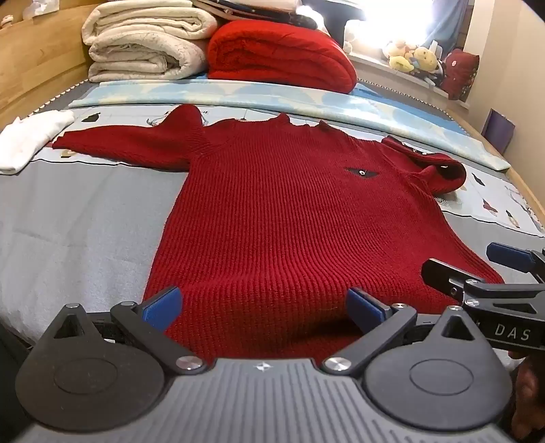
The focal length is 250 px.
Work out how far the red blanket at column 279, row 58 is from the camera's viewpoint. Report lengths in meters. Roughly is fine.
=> I'd estimate 0.78 meters.
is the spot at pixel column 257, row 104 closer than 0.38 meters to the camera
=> Nope.
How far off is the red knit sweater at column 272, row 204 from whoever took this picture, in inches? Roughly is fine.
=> 15 inches.
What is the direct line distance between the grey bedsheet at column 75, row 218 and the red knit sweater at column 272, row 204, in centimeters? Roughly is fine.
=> Close to 31 centimeters.
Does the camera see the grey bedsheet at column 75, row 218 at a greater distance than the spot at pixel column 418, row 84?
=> Nope.
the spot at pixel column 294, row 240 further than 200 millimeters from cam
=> Yep.
